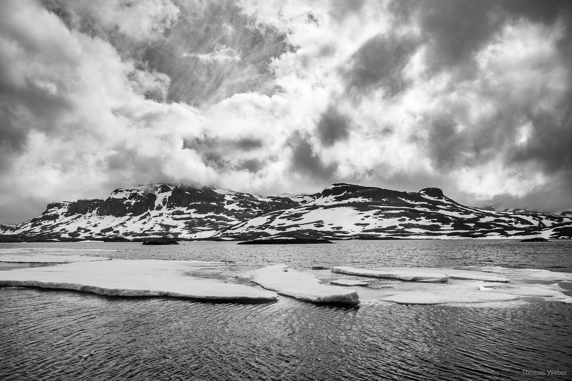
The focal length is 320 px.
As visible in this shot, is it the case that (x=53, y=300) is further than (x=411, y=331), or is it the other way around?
(x=53, y=300)

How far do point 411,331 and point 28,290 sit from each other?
34.4 m

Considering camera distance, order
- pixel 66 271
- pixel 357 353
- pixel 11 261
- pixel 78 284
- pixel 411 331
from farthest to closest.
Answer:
pixel 11 261, pixel 66 271, pixel 78 284, pixel 411 331, pixel 357 353

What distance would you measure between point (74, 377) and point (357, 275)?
36116 mm

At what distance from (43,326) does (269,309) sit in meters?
13.7

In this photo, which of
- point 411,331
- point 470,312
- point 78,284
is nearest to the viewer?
point 411,331

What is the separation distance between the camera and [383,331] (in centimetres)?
1838

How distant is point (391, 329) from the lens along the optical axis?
18.6 meters

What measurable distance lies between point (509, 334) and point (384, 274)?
2401 cm

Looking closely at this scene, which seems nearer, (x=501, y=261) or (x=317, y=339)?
(x=317, y=339)

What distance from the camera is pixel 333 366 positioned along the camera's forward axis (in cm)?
1380

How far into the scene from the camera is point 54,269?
4450 cm

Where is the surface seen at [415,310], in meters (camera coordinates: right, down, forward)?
(9.20, 8.50, 22.94)

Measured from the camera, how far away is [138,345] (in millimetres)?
15992

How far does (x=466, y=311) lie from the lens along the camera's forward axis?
22250 millimetres

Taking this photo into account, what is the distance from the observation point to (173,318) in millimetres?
21078

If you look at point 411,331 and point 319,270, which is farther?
point 319,270

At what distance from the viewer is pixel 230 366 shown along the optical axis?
1375 centimetres

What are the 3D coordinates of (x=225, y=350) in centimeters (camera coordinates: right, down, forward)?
(-289, 765, 1547)

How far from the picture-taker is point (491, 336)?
17.2 metres

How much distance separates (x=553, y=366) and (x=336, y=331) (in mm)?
9690

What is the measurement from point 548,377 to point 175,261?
6306cm

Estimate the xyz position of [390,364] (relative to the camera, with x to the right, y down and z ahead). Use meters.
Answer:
(4.50, 7.51, 13.95)
